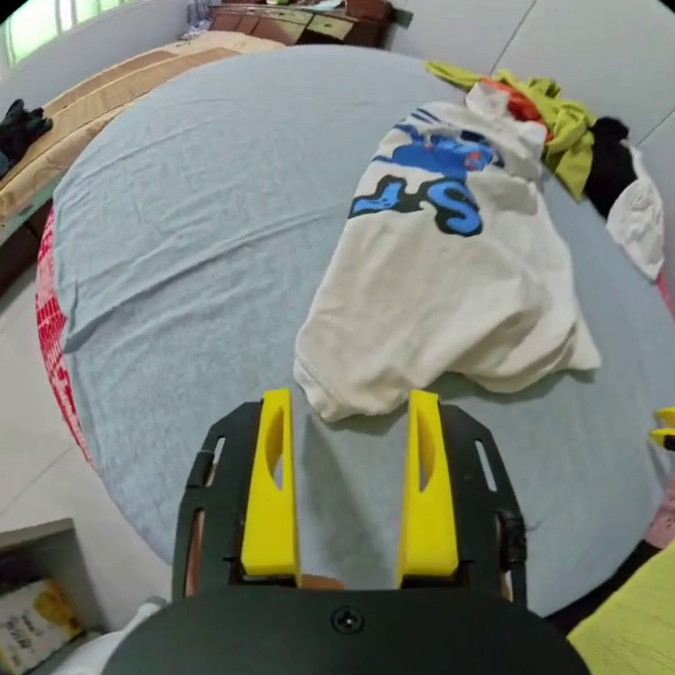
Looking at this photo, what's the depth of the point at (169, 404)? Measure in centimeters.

Roughly 18.6 centimeters from the viewpoint.

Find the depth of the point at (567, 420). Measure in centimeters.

I'd say 22.8 centimeters.

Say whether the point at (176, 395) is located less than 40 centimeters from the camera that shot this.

Yes

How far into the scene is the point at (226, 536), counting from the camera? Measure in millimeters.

Depth: 58 millimeters.

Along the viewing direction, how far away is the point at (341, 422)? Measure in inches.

It's about 7.8 inches away.

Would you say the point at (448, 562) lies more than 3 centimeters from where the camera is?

Yes

